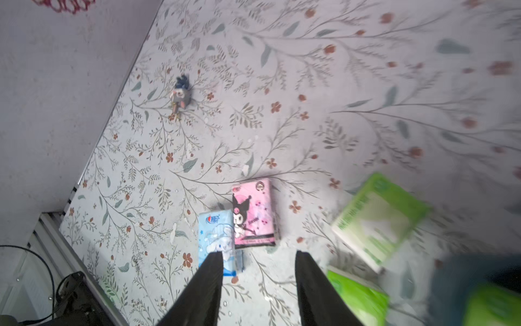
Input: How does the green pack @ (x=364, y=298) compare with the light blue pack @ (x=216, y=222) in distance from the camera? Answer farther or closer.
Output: Closer
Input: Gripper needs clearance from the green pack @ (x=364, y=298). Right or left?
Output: Left
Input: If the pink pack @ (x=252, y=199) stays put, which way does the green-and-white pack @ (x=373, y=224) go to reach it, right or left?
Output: Left
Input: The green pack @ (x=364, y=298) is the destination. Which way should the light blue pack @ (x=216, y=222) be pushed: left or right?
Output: Right
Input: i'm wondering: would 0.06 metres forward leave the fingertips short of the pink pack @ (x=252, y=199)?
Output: Yes
